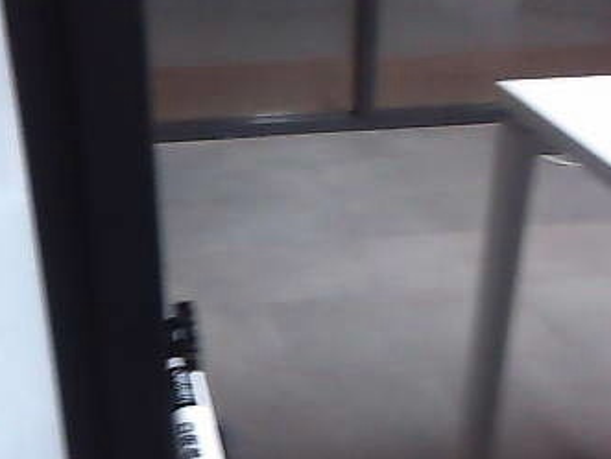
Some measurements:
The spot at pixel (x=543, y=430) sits 1.60 meters from the camera.
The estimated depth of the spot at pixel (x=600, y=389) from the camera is 1.73 meters.
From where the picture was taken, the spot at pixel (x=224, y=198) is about 2.49 meters away.
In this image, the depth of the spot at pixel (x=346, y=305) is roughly 1.97 meters.
